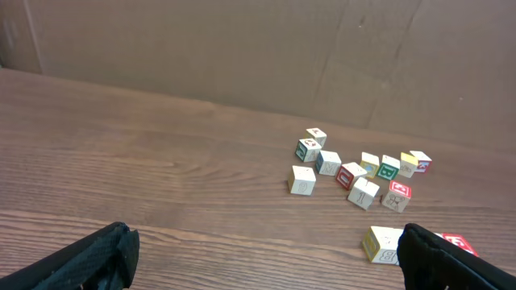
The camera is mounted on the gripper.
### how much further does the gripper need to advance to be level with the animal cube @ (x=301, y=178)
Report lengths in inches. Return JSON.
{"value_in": 9.2}

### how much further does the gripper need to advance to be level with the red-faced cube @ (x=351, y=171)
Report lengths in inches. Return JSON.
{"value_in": 10.6}

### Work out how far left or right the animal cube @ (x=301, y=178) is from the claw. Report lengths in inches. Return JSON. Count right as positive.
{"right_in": 2.3}

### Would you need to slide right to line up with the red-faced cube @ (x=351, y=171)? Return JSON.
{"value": true}

